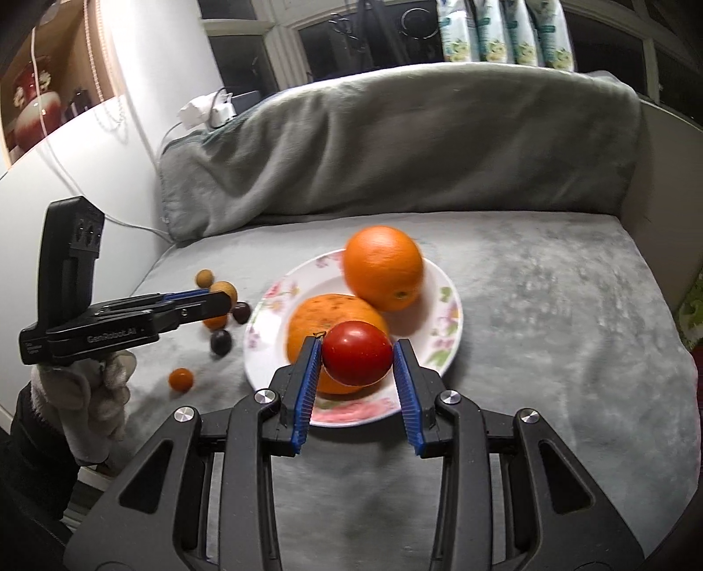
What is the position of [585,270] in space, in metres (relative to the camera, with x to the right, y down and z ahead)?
(0.240, -0.007, 0.204)

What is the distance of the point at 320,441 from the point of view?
0.535ft

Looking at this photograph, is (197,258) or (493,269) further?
(197,258)

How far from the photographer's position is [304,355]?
0.341 ft

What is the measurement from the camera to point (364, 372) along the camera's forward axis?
0.369 ft

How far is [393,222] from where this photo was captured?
34.8cm

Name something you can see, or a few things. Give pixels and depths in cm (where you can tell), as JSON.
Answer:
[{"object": "white wall", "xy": [88, 167]}, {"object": "brown kiwi-like fruit", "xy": [224, 289], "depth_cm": 20.2}, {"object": "grey blanket-covered backrest", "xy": [396, 145], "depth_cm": 30.0}, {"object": "red tomato", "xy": [357, 358], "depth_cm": 11.2}, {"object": "tiny orange fruit", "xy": [181, 379], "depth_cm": 21.5}, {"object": "floral white plate", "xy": [440, 316], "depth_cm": 19.8}]

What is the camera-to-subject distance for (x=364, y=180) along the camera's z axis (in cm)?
34.3

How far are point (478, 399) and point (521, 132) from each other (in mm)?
290

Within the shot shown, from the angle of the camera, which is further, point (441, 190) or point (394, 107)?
point (441, 190)

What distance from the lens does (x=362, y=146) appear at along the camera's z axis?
310 millimetres

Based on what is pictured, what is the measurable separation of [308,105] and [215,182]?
23.5cm

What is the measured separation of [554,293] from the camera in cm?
20.1

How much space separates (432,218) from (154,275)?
0.518m

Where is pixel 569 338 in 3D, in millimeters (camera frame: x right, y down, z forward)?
(175, 49, 164)

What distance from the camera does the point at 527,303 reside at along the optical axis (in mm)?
203

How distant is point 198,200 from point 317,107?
1.004 feet

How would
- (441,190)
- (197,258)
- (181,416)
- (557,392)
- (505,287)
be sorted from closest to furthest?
(181,416) < (557,392) < (505,287) < (441,190) < (197,258)
